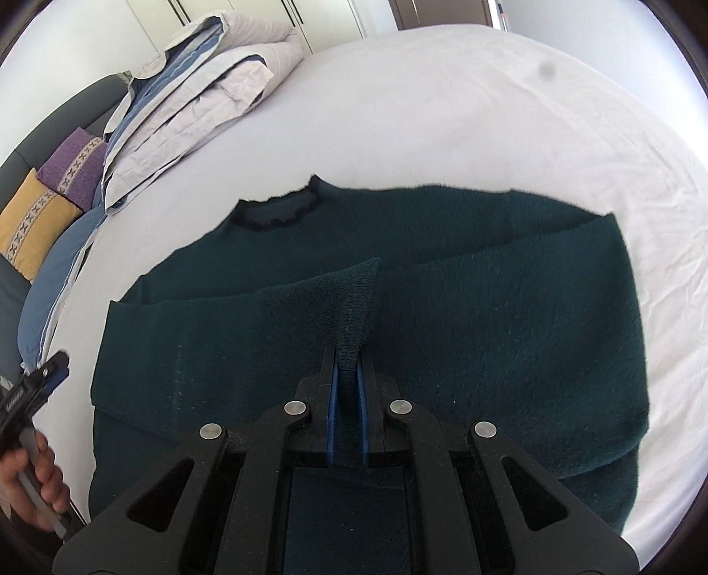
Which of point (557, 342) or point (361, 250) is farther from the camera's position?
point (361, 250)

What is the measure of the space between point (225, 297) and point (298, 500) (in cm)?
15.7

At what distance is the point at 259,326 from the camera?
174 mm

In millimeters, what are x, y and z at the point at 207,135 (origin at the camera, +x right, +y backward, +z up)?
(-338, -528, 375)

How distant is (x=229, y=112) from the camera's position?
0.50 m

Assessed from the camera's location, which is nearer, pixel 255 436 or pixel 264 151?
pixel 255 436

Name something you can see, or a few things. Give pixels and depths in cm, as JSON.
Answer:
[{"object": "bed", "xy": [442, 110], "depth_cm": 27.1}, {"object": "dark green sweater", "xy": [442, 310], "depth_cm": 14.1}]

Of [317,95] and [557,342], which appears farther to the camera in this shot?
[317,95]

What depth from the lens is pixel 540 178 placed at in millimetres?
172

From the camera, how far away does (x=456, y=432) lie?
2.78 inches

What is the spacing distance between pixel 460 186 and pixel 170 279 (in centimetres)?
29.4

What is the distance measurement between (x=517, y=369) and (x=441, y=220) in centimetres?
11.3

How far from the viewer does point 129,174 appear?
566mm

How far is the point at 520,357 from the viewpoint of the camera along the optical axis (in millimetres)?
113

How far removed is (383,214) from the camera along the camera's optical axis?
0.670ft

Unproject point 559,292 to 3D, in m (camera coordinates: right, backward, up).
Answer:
(0.119, -0.120, -0.002)

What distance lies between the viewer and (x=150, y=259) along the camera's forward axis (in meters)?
0.31

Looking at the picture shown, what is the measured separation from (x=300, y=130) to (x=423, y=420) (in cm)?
40.0
